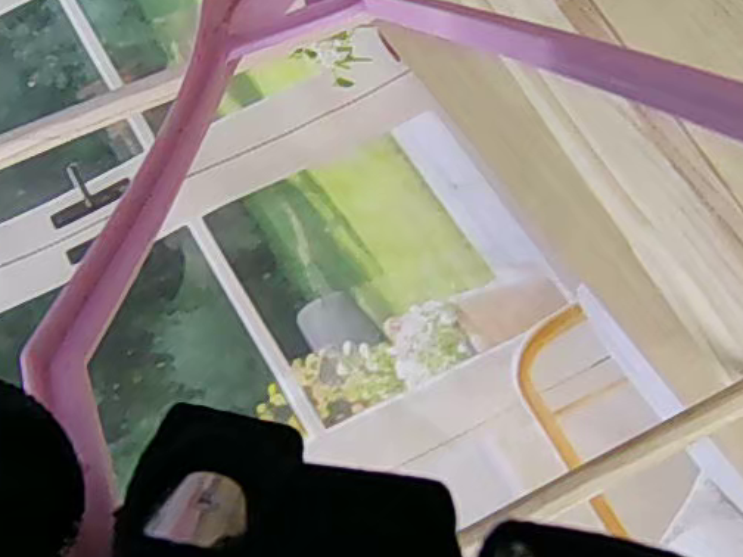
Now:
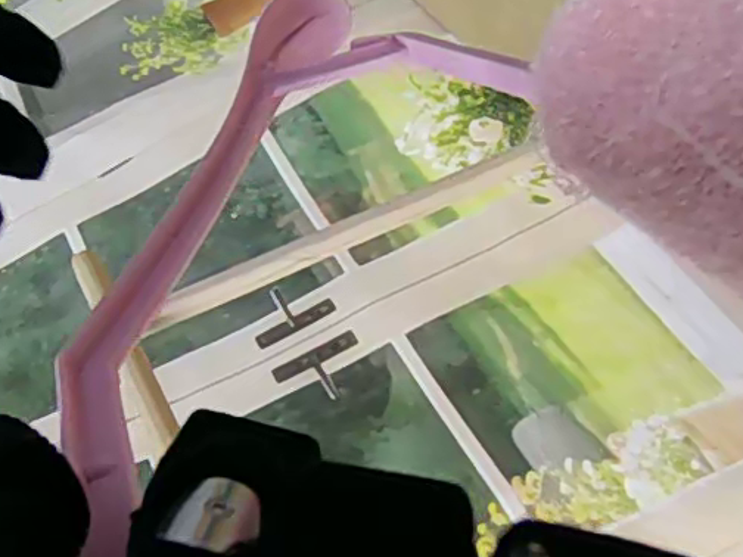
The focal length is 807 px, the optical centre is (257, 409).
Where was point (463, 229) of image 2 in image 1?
[265, 110]
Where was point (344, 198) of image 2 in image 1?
[147, 68]
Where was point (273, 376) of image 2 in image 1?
[67, 257]
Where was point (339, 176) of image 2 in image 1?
[144, 46]
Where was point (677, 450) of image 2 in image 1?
[446, 334]
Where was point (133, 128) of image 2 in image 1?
out of view
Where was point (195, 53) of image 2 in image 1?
out of view
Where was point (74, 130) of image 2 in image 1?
out of view
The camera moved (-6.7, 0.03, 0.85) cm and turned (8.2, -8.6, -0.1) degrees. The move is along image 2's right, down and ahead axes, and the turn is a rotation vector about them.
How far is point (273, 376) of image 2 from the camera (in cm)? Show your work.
Match in image 1: (67, 257)
Lens distortion: small
Without the rotation = (67, 257) rotated by (-8.2, 8.6, 0.1) degrees = (194, 376)
Shift in x = 194 − 273 = -79 px
Pixels from centre = 194 − 257 = -63 px
Depth = (focal length × move right − pixels from centre × move ahead) / shift = (807 × (-6.7) − (-63) × 0.85) / (-79) = (-5406.9 − (-53.55)) / (-79) = -5353.35 / (-79) = 67.8 cm
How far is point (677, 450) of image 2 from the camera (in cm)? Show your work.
Match in image 1: (446, 334)
Lens distortion: small
Without the rotation = (446, 334) rotated by (-8.2, 8.6, 0.1) degrees = (579, 450)
Shift in x = 579 − 677 = -98 px
Pixels from centre = 579 − 257 = 322 px
Depth = (focal length × move right − pixels from centre × move ahead) / shift = (807 × (-6.7) − 322 × 0.85) / (-98) = (-5406.9 − 273.7) / (-98) = -5680.6 / (-98) = 58.0 cm
